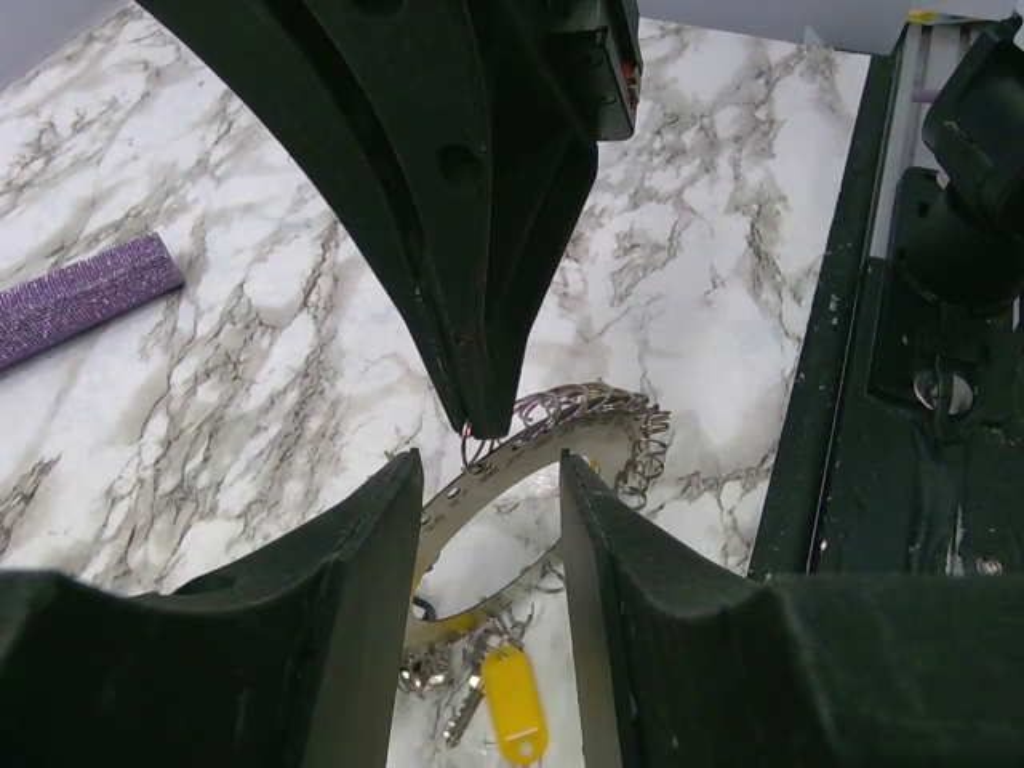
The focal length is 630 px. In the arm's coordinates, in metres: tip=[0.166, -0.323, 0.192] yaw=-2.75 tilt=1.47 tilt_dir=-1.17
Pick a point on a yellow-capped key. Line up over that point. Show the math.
Yellow-capped key: pixel (514, 700)
Going straight down, the gripper lands at: (526, 640)
Error right in the image ~ -0.006 m
Error up in the image ~ -0.026 m
Image right, in the arm's axes = (cos(yaw), sin(yaw)) = (cos(-2.75), sin(-2.75)) = (-0.924, -0.382)
Image up, in the arm's axes = (-sin(yaw), cos(yaw)) = (0.382, -0.924)
Move = error right * image right + error up * image up = -0.006 * (-0.924, -0.382) + (-0.026) * (0.382, -0.924) = (-0.004, 0.026) m
Target = tip + move = (0.166, -0.323) + (-0.004, 0.026) = (0.162, -0.297) m
Distance to move = sqrt((-0.004)**2 + 0.026**2) = 0.026 m
Lined up to begin with (within 0.02 m)? 0.026 >= 0.02, so no
